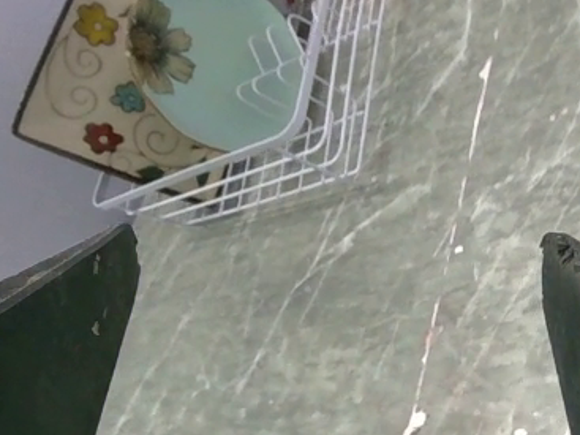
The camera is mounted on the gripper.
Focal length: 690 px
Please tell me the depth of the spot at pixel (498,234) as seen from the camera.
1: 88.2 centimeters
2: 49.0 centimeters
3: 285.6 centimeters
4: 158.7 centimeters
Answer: 2
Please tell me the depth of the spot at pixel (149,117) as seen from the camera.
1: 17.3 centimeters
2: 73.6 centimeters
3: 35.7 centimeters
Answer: 2
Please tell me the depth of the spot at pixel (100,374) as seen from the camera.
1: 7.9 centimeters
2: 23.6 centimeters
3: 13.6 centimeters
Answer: 3
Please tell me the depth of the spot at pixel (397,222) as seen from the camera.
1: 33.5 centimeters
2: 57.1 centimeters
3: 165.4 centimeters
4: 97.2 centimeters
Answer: 2
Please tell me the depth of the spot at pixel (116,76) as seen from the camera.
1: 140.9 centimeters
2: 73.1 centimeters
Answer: 2
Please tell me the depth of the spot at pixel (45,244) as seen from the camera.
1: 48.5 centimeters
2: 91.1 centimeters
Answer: 2
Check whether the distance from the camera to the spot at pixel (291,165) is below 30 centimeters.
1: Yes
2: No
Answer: 2
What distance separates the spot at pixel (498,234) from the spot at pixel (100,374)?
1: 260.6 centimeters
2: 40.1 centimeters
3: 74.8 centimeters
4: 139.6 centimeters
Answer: 2
